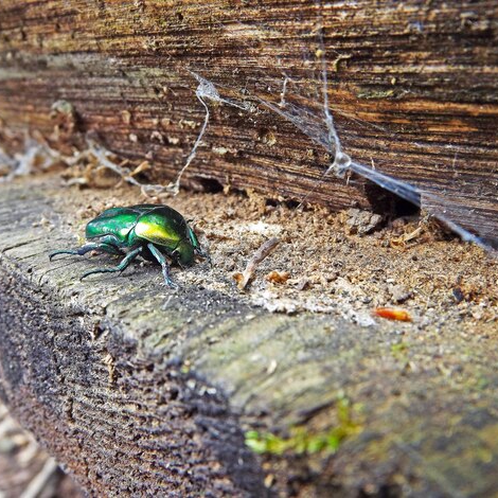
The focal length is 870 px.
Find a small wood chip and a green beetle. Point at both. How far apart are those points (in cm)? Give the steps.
Small wood chip: pixel (254, 263), depth ≈ 12.9 cm
Green beetle: pixel (141, 238), depth ≈ 13.3 cm
Gap in the image plane ≈ 1.7 cm
Depth gap = 13.3 - 12.9 = 0.4 cm
Straight-line distance = √(gap in the image plane² + depth gap²) = √(1.7² + 0.4²) = 1.7 cm
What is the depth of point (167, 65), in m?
0.142
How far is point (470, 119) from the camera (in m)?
0.117
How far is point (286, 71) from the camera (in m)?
0.128
